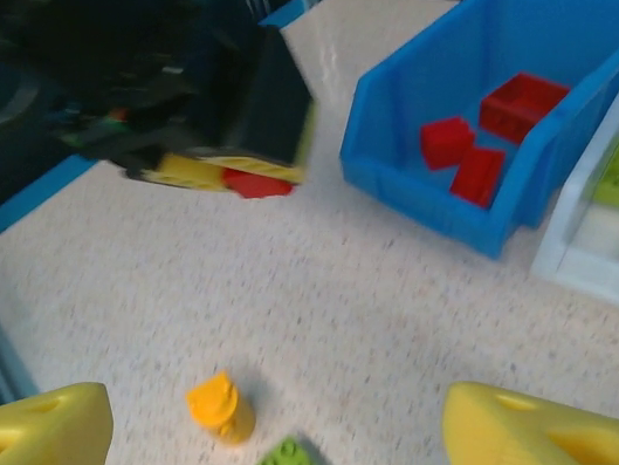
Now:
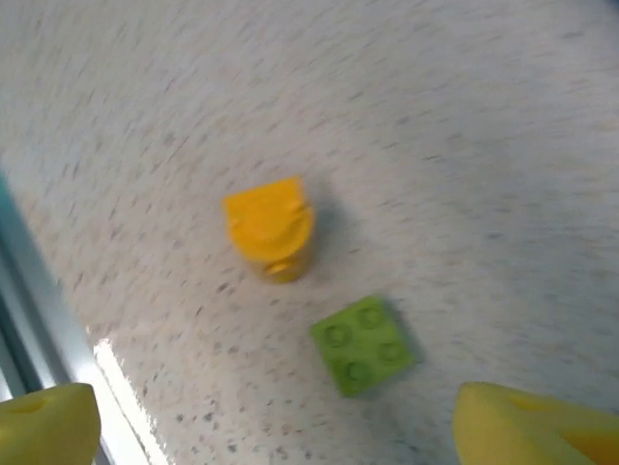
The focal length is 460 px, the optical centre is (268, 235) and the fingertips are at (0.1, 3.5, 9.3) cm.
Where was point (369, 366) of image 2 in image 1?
out of view
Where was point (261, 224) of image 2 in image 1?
[208, 402]
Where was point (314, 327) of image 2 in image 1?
out of view
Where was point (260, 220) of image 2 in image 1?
[207, 400]
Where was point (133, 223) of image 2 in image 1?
[140, 426]
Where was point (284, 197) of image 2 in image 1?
[220, 382]
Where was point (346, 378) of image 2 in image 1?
out of view
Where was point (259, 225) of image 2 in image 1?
[207, 403]
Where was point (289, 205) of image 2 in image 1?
[224, 386]
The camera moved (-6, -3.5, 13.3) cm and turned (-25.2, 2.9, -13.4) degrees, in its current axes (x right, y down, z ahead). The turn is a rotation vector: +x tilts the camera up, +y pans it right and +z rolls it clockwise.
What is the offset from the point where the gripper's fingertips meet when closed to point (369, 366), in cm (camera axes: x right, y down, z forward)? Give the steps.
Same point in image 1: out of view, so can't triangulate
Depth ≈ 18.3 cm
Right of the camera = (x - centre x) · depth / focal length = (369 - 268) · 18.3 / 460 = 4.0 cm
Down from the camera = (y - centre y) · depth / focal length = (366 - 235) · 18.3 / 460 = 5.2 cm
From the fingertips = (right, down, depth) - fingertips = (4.0, 5.2, 18.3) - (0.1, 3.5, 9.3) = (3.9, 1.7, 9.0) cm
Would the fingertips close on that exact spot? no
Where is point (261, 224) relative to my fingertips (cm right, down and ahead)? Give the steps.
Same point in image 1: (208, 402)
Lens distortion: small
Corrected for the turn = (208, 402) rotated by (25.2, -2.9, 13.4) degrees = (175, 175)
Shift in x = 175 - 261 = -86 px
Pixels from centre = 175 - 268 = -93 px
Depth = (focal length · move right - pixels from centre · move ahead) / shift = (460 · (-6) - (-93) · 13.3) / (-86) = (-2760 - (-1236.9)) / (-86) = -1523.1 / (-86) = 17.7 cm
Right of the camera = (x - centre x) · depth / focal length = (261 - 268) · 17.7 / 460 = -0.3 cm
Down from the camera = (y - centre y) · depth / focal length = (224 - 235) · 17.7 / 460 = -0.4 cm
From the fingertips = (right, down, depth) - fingertips = (-0.3, -0.4, 17.7) - (0.1, 3.5, 9.3) = (-0.4, -3.9, 8.4) cm
Would the fingertips close on that exact spot? no
